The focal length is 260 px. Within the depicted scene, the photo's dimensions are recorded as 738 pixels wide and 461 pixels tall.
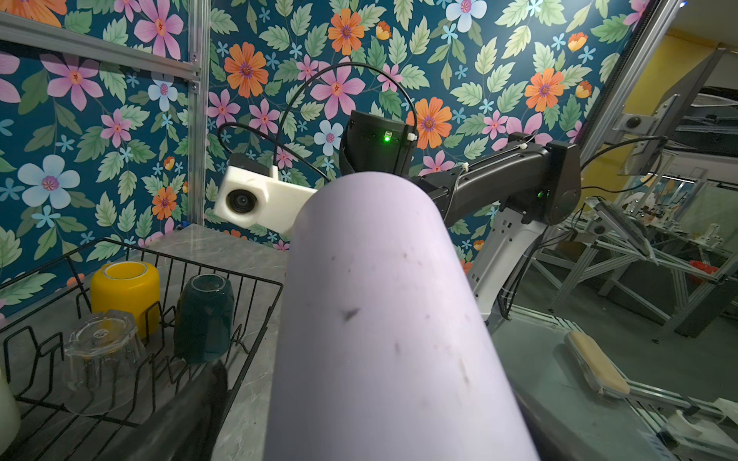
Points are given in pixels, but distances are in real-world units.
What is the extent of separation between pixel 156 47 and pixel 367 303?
76.8cm

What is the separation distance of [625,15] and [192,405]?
3.115 feet

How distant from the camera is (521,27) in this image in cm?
59.2

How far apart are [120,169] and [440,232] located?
28.57 inches

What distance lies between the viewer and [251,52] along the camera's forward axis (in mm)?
664

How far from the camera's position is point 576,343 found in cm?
70.9

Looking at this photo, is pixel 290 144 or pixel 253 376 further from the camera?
pixel 290 144

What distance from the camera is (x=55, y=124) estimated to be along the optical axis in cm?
43.2

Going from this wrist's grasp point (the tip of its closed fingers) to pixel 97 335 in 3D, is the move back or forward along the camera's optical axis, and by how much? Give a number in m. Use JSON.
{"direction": "forward", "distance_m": 0.212}

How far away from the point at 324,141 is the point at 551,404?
2.598ft

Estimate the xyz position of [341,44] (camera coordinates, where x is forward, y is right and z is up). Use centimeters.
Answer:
(63.8, -3.0, 43.8)

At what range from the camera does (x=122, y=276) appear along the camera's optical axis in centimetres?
38.2

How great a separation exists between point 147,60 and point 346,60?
0.431m

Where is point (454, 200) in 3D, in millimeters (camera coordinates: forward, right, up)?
(307, 120, 36)

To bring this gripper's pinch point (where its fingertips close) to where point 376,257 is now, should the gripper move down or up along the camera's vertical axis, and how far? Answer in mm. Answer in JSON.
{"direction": "up", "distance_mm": 43}

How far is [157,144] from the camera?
0.638 meters

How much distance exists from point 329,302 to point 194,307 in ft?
1.230

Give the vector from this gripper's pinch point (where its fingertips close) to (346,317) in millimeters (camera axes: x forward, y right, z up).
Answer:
(-21, -1, 29)

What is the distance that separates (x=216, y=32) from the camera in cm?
65.5

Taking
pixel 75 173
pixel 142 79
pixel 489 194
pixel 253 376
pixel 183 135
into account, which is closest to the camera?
pixel 489 194

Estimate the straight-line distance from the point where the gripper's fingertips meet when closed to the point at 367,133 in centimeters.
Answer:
20.7

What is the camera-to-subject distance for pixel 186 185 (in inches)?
30.60

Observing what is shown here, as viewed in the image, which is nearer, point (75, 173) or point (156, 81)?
point (75, 173)

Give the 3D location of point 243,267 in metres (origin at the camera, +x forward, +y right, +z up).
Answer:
(0.680, -0.292, -0.084)

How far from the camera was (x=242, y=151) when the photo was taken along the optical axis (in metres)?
0.761

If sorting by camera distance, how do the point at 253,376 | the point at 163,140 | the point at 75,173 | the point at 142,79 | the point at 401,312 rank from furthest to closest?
the point at 163,140 > the point at 142,79 > the point at 75,173 > the point at 253,376 > the point at 401,312

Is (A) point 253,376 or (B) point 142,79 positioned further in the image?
(B) point 142,79
